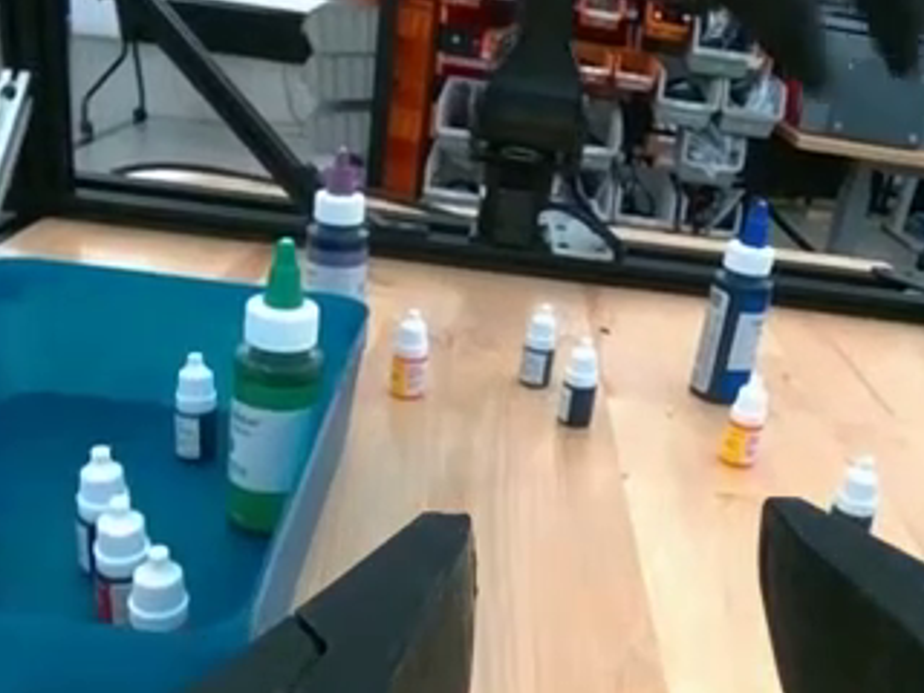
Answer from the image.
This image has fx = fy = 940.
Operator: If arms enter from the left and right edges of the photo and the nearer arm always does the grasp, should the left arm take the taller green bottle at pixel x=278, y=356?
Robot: yes
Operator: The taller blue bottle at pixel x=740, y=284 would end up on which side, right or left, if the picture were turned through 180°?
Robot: left
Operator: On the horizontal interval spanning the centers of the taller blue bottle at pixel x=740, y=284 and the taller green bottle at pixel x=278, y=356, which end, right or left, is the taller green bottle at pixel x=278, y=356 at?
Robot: left
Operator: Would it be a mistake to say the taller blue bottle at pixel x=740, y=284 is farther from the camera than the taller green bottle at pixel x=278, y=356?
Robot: no
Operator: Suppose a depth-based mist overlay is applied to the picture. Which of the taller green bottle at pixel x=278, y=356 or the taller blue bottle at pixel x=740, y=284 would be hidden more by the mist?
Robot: the taller blue bottle
